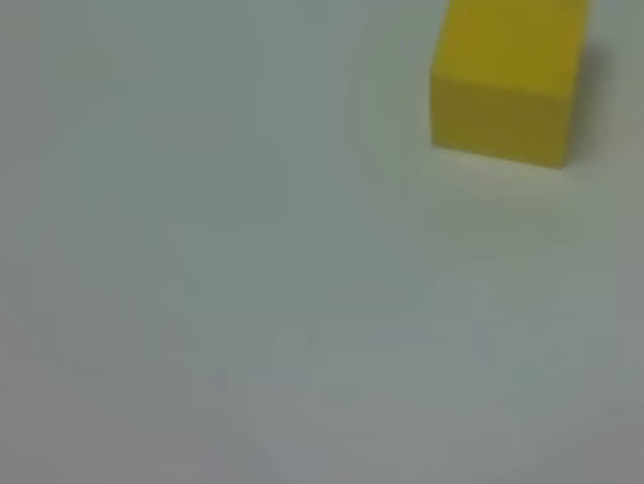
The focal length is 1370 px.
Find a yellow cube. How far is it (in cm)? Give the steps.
Pixel: (511, 41)
Edge pixels: (436, 55), (577, 77)
Apparent span = sqrt((577 - 436)**2 + (77 - 55)**2) = 143 px
True span ~ 4.0 cm
Depth = focal length * true span / apparent span = 1370 * 4.0 / 143 = 38.3 cm
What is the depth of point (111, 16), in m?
0.452
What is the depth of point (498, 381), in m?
0.368
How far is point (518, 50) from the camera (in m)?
0.391
